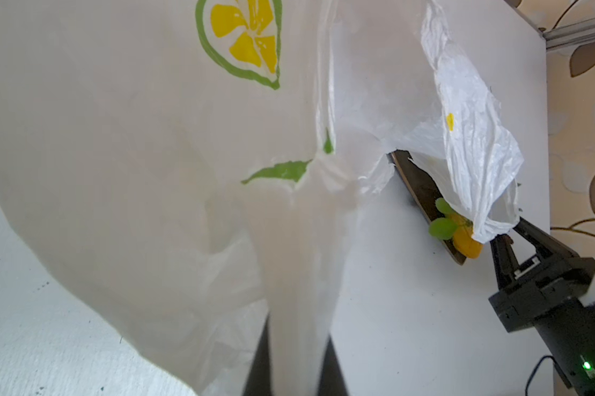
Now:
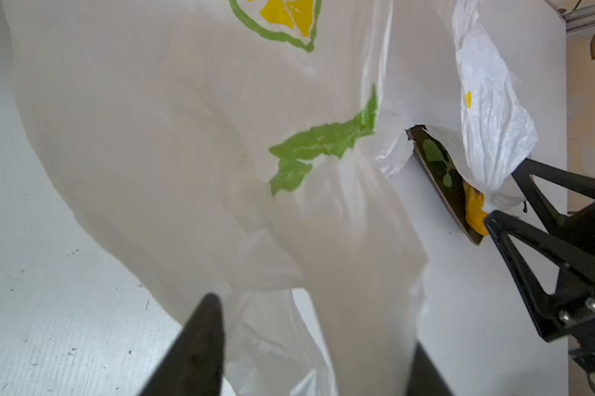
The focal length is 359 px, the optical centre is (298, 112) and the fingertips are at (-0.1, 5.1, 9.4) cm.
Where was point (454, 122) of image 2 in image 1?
[437, 147]
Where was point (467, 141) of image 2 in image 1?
[452, 165]
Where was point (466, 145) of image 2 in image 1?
[451, 170]
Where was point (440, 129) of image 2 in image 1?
[422, 156]
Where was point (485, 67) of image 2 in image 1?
[465, 88]
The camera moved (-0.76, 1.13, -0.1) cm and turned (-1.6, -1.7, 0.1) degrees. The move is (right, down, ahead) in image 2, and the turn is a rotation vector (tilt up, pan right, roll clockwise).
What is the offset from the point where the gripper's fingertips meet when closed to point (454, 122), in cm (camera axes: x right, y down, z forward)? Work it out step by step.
Match in image 1: (437, 147)
Lens distortion: small, but non-square pixels can throw off triangulation
Depth by eye: about 24.2 cm
Right of the camera = (x - centre x) * depth / focal length = (454 - 298) * 24.2 / 359 = 10.5 cm
Down from the camera = (y - centre y) * depth / focal length = (122 - 112) * 24.2 / 359 = 0.7 cm
From the fingertips = (right, down, depth) - fingertips = (10.5, 0.7, 24.2) - (-0.1, 5.1, 9.4) = (10.6, -4.4, 14.8) cm
Between the fingers? no
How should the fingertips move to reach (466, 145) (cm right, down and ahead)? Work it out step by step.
Match in image 1: (451, 170)
Lens distortion: small, but non-square pixels can throw off triangulation
Depth by eye: about 24.3 cm
Right of the camera = (x - centre x) * depth / focal length = (466 - 298) * 24.3 / 359 = 11.4 cm
Down from the camera = (y - centre y) * depth / focal length = (145 - 112) * 24.3 / 359 = 2.2 cm
From the fingertips = (right, down, depth) - fingertips = (11.4, 2.2, 24.3) - (-0.1, 5.1, 9.4) = (11.5, -2.9, 14.9) cm
Between the fingers? no
